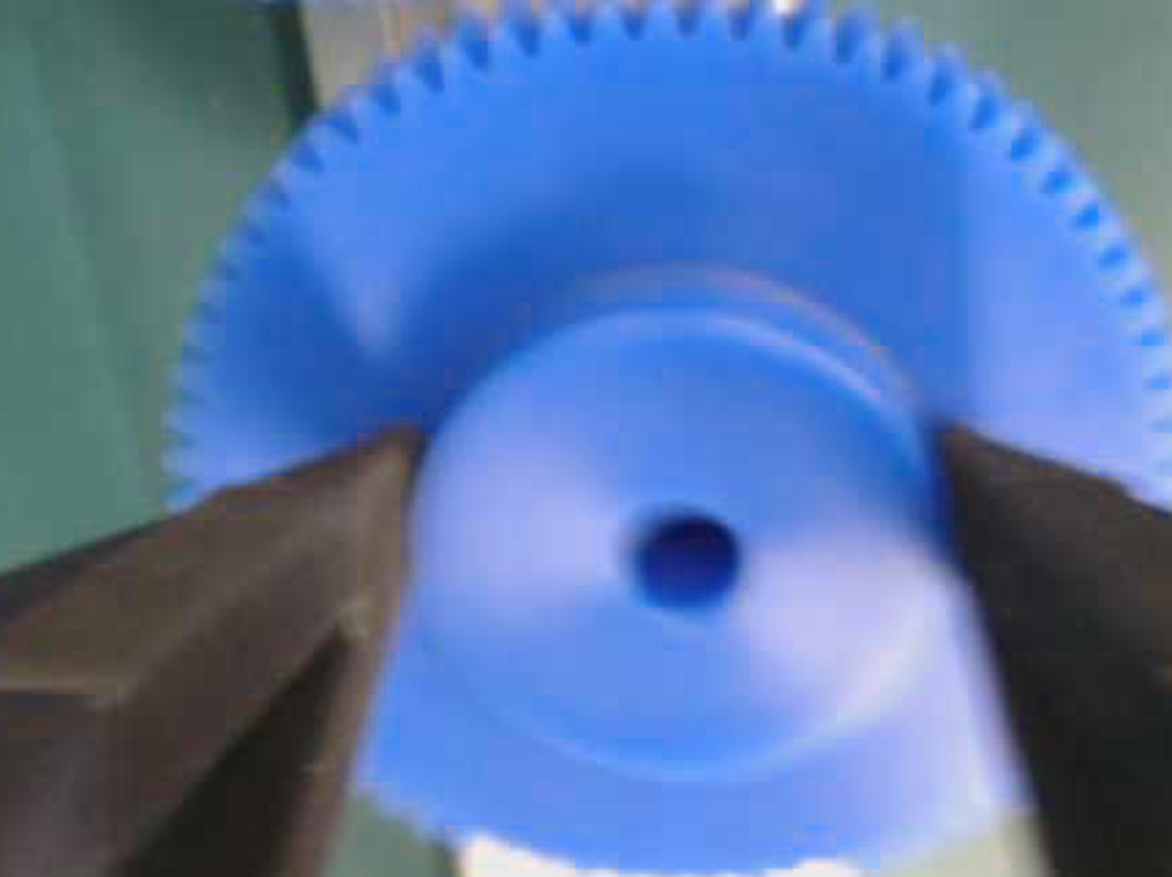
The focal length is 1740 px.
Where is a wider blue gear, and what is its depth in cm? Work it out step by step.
Position in the image: (674, 260)
Edge pixels: (447, 835), (893, 33)
Apparent size = √((893 - 447)² + (835 - 33)²) = 918 px
Physical size ≈ 8.1 cm
Depth = focal length × physical size / apparent size = 1740 × 8.1 / 918 = 15.4 cm
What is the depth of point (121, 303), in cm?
26.5
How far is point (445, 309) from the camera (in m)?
0.15
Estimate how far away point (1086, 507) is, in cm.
12.8
